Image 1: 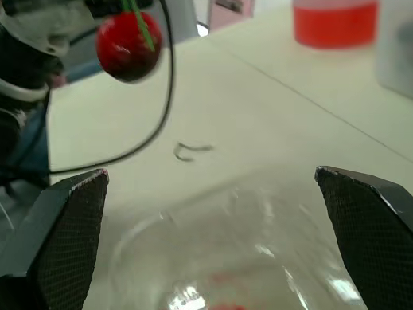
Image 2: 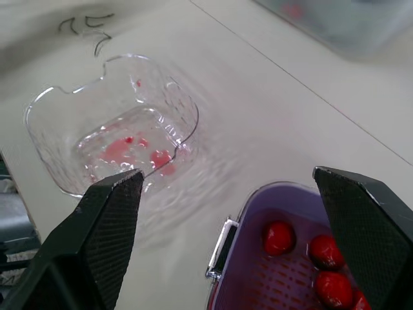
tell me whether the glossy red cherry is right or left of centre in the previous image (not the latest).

Left.

